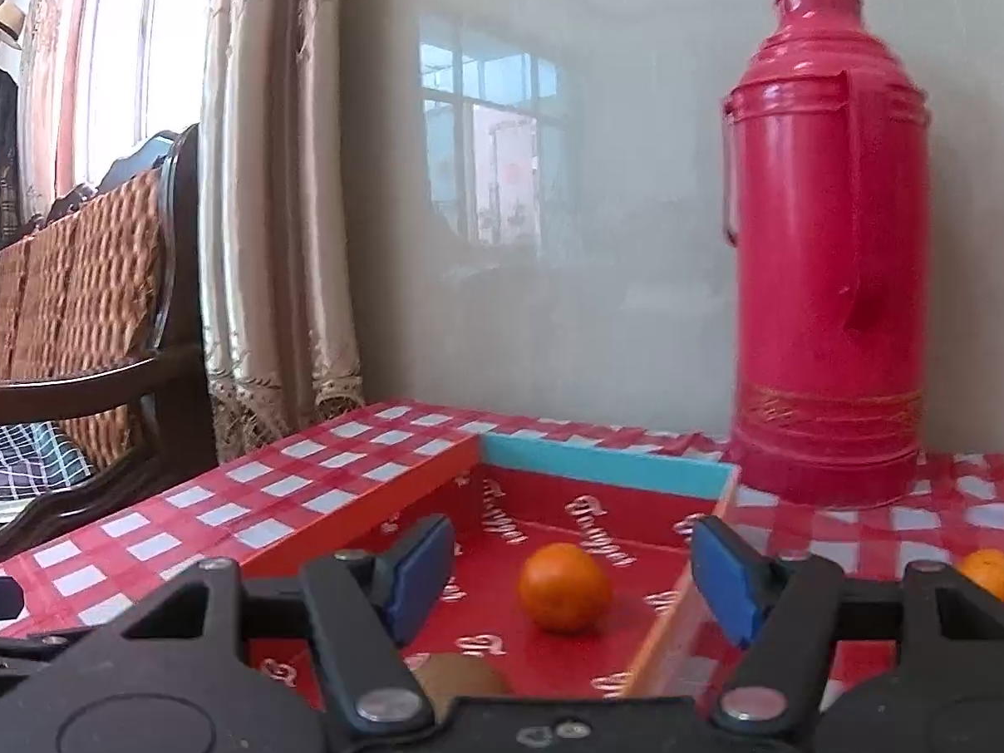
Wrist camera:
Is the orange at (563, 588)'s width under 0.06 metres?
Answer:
Yes
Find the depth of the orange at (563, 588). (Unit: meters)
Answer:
0.269
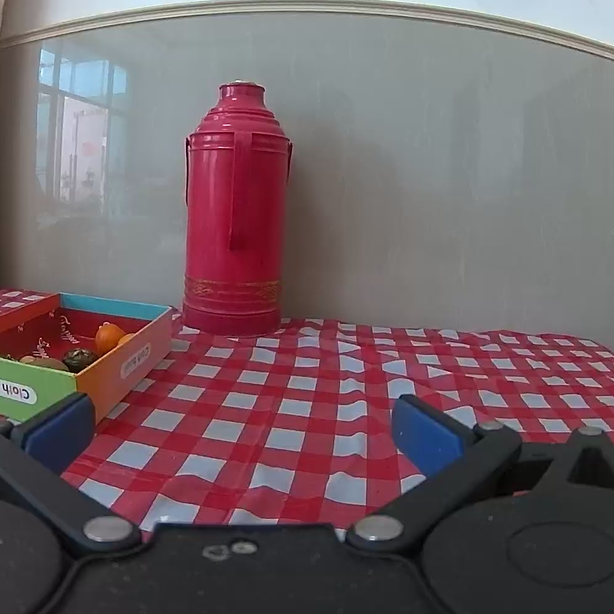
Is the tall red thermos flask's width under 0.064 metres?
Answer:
No
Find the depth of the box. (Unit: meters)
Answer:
0.584
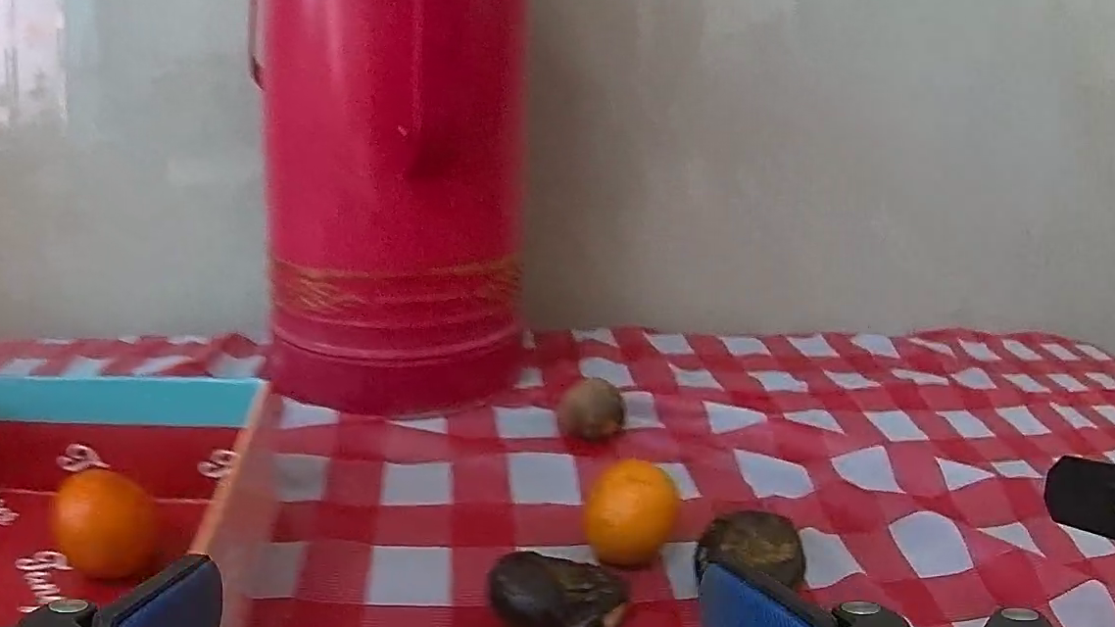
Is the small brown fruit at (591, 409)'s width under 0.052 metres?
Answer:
Yes
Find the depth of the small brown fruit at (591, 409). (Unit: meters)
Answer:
0.350
